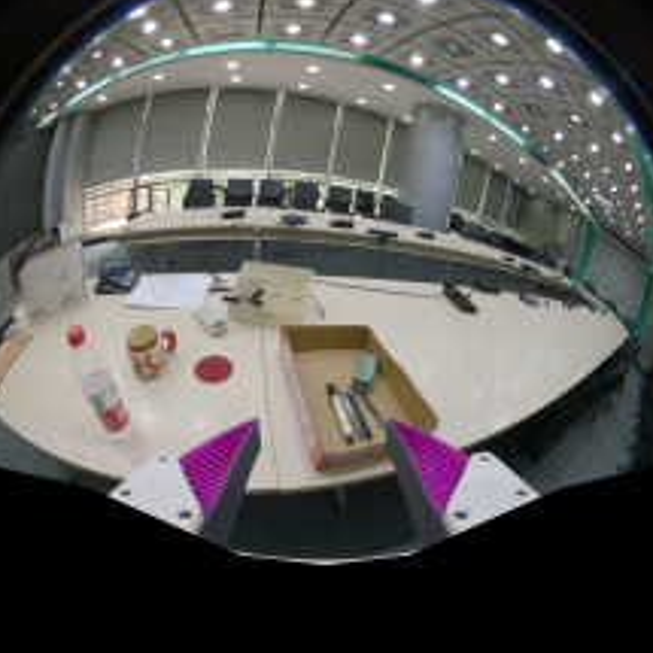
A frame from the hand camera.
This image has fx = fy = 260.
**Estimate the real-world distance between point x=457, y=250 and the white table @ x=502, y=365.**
6.5 ft

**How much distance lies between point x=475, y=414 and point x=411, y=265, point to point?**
10.2 ft

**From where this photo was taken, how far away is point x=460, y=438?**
1.5 ft

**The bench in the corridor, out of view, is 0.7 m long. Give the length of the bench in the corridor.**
0.7 m

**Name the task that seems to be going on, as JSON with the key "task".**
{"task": "handling objects on a table with a gripper"}

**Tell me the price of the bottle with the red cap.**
Can't tell from the photo.

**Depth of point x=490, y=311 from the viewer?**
3.6 ft

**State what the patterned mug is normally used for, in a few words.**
Holding drinks

